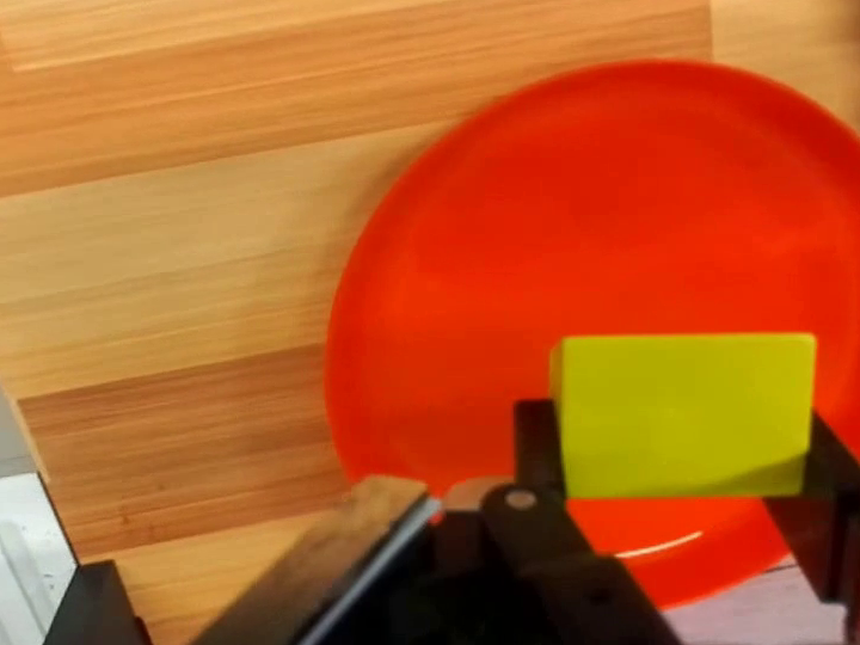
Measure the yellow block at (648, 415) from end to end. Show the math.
Physical size ~ 4.2 cm
Edge pixels: (560, 417), (810, 414)
Size in the image = sqrt((810 - 560)**2 + (417 - 414)**2) = 250 px
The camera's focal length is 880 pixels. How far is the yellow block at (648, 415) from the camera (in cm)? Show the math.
Depth = focal length * physical size / size in the image = 880 * 4.2 / 250 = 14.8 cm
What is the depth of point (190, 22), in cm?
23.6
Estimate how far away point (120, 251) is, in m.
0.259
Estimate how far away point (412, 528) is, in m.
0.116
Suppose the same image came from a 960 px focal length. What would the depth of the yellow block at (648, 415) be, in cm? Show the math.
Depth = focal length * physical size / size in the image = 960 * 4.2 / 250 = 16.1 cm
